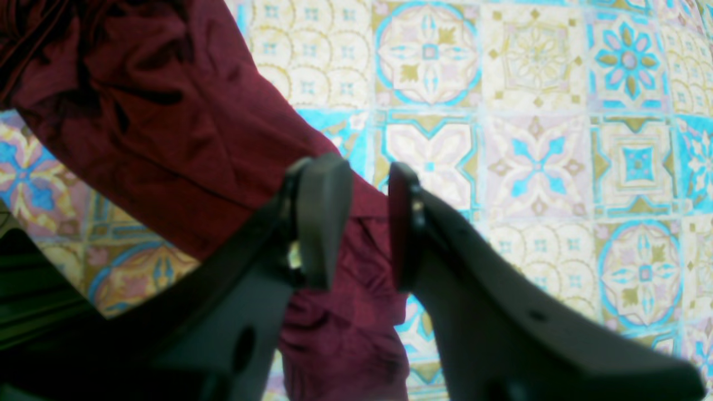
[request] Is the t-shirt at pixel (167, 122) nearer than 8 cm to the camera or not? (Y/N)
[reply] N
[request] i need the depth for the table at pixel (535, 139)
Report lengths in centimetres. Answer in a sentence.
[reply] From where the picture was taken, the table at pixel (535, 139) is about 24.2 cm away.
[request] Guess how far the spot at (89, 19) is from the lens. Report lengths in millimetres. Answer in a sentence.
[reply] From the lens, the spot at (89, 19) is about 196 mm away.
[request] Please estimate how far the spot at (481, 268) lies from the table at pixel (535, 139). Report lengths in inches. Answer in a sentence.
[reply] Measured in 3D, the distance from the spot at (481, 268) to the table at pixel (535, 139) is 8.6 in.
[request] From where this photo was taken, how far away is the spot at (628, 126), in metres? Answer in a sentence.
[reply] The camera is separated from the spot at (628, 126) by 0.254 m.
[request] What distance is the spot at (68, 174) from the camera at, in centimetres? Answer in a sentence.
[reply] The z-distance from the camera to the spot at (68, 174) is 19.5 cm.
